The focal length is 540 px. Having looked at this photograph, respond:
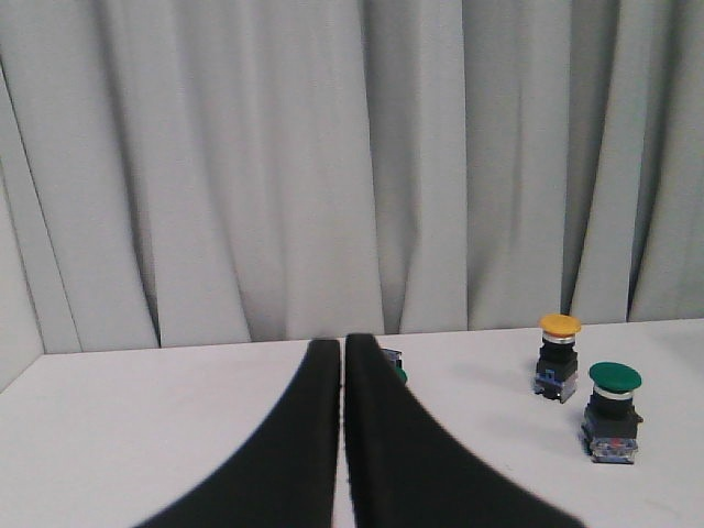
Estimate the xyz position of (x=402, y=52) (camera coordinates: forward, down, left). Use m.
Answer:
(0.576, -0.199, -0.053)

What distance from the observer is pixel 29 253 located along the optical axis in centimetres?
63.2

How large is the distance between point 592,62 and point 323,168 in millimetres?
315

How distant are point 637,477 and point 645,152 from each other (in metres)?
0.369

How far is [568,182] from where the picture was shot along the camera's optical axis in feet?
2.097

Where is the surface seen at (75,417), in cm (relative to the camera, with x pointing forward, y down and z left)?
(55.4, 18.1, 28.2)

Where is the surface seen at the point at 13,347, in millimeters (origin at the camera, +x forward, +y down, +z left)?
(636, 125, 396)

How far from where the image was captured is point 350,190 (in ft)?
2.018

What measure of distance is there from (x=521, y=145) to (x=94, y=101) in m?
0.471

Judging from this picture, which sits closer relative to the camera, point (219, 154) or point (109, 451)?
point (109, 451)

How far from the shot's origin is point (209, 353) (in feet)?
2.190

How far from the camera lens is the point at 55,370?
2.136 feet

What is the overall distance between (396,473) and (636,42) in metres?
0.620

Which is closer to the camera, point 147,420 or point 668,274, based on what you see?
point 147,420

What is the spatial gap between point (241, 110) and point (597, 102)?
39.6 centimetres

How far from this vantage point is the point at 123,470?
47.1 cm

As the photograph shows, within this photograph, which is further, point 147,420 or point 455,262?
point 455,262

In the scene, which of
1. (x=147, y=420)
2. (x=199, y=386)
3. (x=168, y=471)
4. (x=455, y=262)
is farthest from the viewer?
(x=455, y=262)

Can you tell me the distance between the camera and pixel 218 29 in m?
0.578

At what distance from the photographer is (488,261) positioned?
66.4 centimetres

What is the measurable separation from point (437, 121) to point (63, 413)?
19.62 inches

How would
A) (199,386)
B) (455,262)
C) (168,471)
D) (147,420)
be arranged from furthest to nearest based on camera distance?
(455,262) > (199,386) > (147,420) > (168,471)

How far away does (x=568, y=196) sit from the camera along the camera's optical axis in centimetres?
64.4
